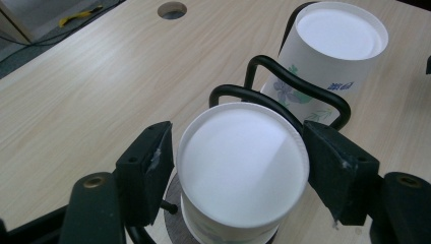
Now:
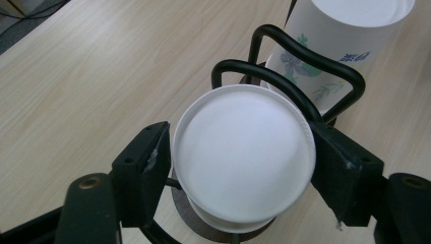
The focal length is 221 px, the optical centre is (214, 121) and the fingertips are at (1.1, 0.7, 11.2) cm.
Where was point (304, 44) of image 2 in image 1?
[294, 73]
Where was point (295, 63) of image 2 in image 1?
[287, 91]
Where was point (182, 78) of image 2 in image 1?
[180, 104]
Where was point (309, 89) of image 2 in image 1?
[300, 116]
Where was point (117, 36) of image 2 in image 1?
[120, 62]
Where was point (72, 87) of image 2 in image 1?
[72, 109]
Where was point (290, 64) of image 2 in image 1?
[282, 92]
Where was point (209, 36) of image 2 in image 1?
[208, 65]
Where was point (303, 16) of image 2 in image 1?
[293, 49]
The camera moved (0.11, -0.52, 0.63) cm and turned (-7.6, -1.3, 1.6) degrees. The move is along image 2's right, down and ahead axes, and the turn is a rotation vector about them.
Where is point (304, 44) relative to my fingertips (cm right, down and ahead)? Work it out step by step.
In image 1: (294, 73)
Lens distortion: small
Without the rotation = (294, 73) rotated by (7.6, 1.3, -1.6) degrees = (301, 38)
Parallax in y = 38 - 44 = -6 px, too small to triangulate
Estimated depth ≈ 12.7 cm
Right of the camera = (x - centre x) · depth / focal length = (304 - 214) · 12.7 / 221 = 5.2 cm
Down from the camera = (y - centre y) · depth / focal length = (44 - 121) · 12.7 / 221 = -4.4 cm
From the fingertips = (right, down, depth) - fingertips = (5.2, -4.4, 12.7) - (1.1, 0.7, 11.2) = (4.1, -5.1, 1.5) cm
Would closing now pinch that exact spot? no
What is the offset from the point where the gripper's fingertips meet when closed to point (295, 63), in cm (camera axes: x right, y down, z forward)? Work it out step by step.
In image 1: (287, 91)
Lens distortion: small
Without the rotation = (287, 91) rotated by (7.6, 1.3, -1.6) degrees = (293, 58)
Parallax in y = 58 - 63 = -5 px, too small to triangulate
Estimated depth ≈ 14.1 cm
Right of the camera = (x - centre x) · depth / focal length = (295 - 214) · 14.1 / 221 = 5.2 cm
Down from the camera = (y - centre y) · depth / focal length = (63 - 121) · 14.1 / 221 = -3.7 cm
From the fingertips = (right, down, depth) - fingertips = (5.2, -3.7, 14.1) - (1.1, 0.7, 11.2) = (4.1, -4.4, 2.9) cm
Would closing now pinch that exact spot? no
